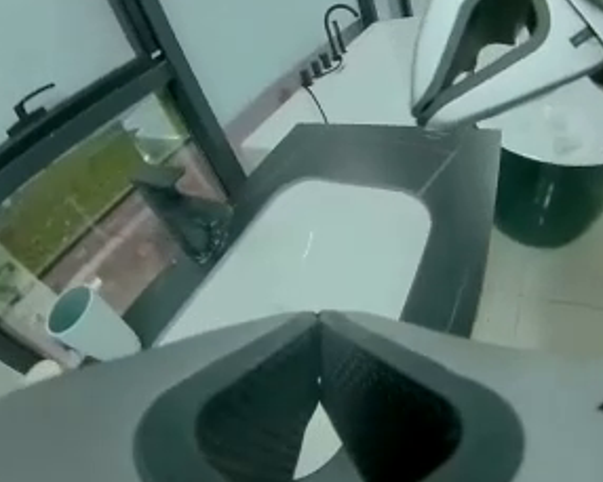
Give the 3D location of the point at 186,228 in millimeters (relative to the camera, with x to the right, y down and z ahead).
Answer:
(-195, -17, 536)

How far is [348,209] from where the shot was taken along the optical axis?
1.921 ft

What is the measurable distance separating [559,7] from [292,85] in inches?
68.75

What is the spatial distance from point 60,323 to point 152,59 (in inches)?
36.15

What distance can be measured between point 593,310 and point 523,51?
1.47 meters

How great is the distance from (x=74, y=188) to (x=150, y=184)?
2.321ft

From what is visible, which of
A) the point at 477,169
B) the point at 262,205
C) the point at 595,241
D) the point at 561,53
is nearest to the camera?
the point at 561,53

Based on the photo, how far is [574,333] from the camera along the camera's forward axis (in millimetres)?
1038

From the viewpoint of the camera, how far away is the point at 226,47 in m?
1.22

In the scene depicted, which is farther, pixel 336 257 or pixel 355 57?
pixel 355 57

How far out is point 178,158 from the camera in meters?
1.23

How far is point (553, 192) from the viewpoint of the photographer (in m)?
0.92

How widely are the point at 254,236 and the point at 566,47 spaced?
571 mm

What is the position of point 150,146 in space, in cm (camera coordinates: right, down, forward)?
(-58.1, -33.7, 112.1)

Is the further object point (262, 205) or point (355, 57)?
point (355, 57)

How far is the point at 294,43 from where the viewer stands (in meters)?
1.58

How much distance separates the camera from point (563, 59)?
10.2 centimetres

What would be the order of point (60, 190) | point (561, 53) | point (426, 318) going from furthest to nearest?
point (60, 190) → point (426, 318) → point (561, 53)

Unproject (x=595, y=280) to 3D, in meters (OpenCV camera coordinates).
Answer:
(1.234, 0.252, 1.091)

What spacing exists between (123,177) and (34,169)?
34.0cm

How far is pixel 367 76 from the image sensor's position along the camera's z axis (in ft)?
4.96

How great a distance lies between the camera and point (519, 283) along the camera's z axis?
123.3cm

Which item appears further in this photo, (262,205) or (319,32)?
(319,32)
